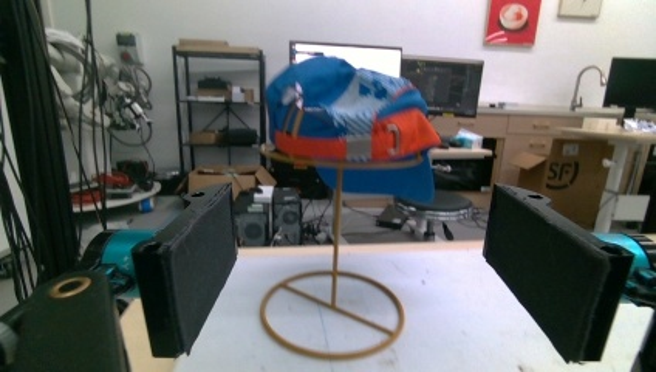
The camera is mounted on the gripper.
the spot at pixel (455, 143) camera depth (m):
1.81
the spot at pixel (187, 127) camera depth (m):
3.11
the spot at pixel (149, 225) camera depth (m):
2.30
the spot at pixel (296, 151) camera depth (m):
0.27
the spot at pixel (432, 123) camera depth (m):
2.70
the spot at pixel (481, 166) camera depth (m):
2.84
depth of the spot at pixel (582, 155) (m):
2.31
